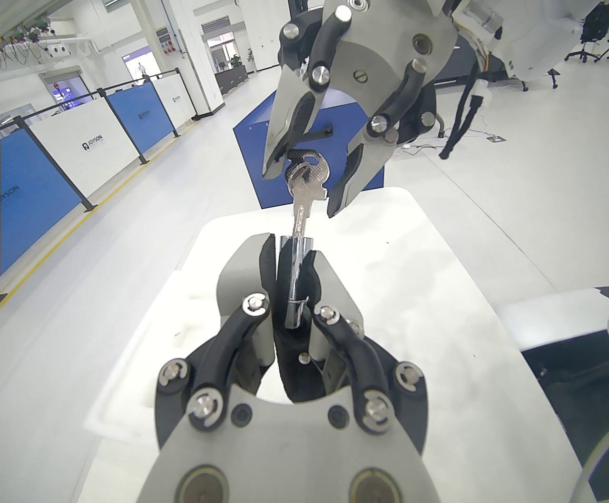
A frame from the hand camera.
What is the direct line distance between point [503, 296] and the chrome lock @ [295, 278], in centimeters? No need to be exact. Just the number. 126
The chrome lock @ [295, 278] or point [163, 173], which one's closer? chrome lock @ [295, 278]
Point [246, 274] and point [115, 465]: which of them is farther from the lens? point [115, 465]
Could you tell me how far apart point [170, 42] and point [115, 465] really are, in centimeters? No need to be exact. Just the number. 635
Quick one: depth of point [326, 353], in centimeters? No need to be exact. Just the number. 8
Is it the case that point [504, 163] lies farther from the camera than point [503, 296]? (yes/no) Yes.
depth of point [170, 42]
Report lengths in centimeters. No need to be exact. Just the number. 419
